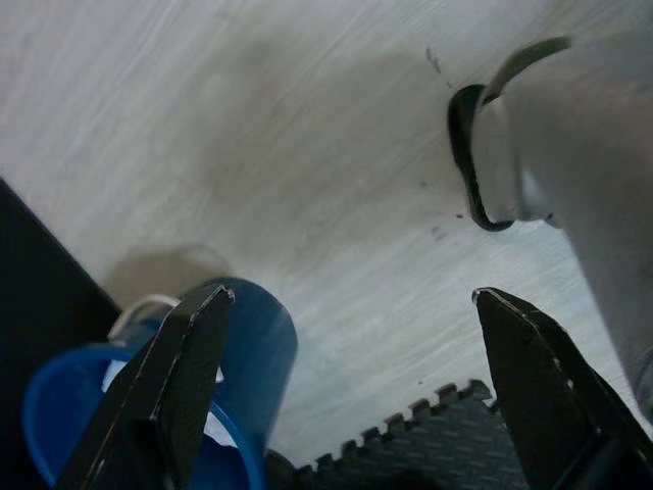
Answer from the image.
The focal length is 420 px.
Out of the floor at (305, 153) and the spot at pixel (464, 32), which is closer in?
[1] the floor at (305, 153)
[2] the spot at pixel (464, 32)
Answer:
2
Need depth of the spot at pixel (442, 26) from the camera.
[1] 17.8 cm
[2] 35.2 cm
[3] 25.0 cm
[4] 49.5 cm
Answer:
4
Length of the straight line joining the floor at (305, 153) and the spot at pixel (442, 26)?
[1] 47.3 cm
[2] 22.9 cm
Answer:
2
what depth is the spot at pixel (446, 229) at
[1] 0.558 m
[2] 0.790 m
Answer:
1
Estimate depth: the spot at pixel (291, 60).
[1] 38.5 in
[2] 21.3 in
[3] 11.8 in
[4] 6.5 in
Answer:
2
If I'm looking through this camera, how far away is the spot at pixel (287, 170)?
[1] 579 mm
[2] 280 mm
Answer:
1
